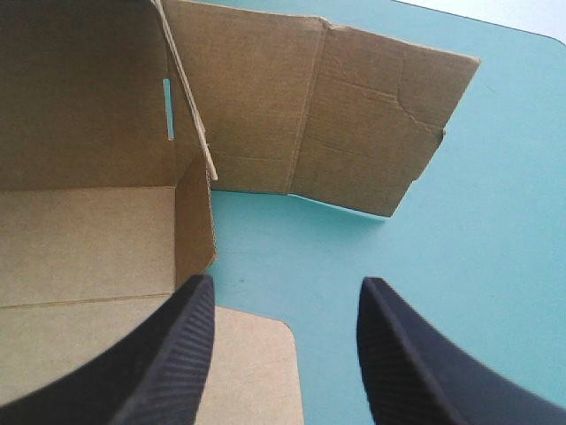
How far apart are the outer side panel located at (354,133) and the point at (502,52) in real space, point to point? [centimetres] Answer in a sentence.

Between the outer side panel located at (354,133) and the point at (502,52), the distance is 31.5 cm.

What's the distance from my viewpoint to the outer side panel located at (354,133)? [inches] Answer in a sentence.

The range from the camera to the outer side panel located at (354,133) is 13.5 in.

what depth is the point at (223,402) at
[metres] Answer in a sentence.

The point at (223,402) appears at a camera distance of 0.330 m.

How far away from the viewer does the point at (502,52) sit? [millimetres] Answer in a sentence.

The camera sees the point at (502,52) at a depth of 540 mm.

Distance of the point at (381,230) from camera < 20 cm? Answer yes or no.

No.

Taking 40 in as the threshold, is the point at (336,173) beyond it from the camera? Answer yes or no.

No.

